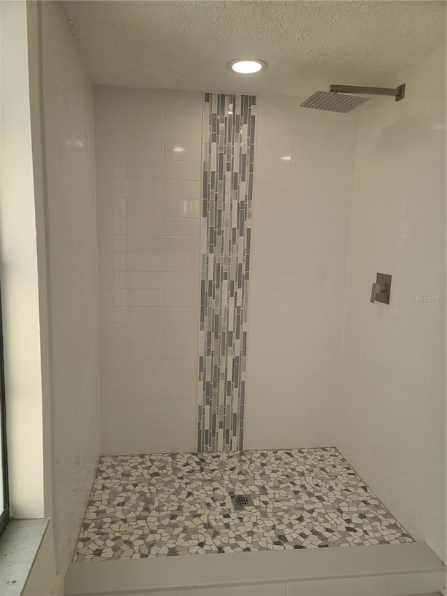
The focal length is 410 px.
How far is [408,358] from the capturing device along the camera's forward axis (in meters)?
2.01

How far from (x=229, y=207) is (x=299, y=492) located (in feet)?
5.54

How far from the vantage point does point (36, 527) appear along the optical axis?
1.38 metres

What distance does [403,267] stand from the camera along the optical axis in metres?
2.06

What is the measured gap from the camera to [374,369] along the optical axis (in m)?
2.32

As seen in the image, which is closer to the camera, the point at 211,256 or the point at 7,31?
the point at 7,31

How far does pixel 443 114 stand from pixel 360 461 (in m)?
1.92

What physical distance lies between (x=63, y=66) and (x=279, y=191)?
4.44ft

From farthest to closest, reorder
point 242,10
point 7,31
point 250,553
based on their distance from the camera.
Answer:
1. point 250,553
2. point 242,10
3. point 7,31

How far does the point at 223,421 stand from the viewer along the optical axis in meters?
2.69

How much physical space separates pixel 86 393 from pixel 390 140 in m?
2.09

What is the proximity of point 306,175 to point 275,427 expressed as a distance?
1641 mm

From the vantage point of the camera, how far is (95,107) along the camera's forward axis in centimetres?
233

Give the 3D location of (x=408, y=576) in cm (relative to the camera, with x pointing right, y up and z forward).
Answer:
(79, -119, 176)

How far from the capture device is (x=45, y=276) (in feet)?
4.52

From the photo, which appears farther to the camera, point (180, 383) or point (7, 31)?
point (180, 383)

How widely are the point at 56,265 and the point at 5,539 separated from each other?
3.02 ft

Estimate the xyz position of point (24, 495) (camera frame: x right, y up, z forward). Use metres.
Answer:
(-0.68, -0.67, 1.40)

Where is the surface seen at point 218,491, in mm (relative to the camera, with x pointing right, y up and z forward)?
(-25, -1073, 2283)

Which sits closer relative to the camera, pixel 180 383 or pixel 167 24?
pixel 167 24

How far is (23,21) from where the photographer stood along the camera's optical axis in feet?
3.94

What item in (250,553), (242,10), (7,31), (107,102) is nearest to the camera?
(7,31)

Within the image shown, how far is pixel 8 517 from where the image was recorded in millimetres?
1402
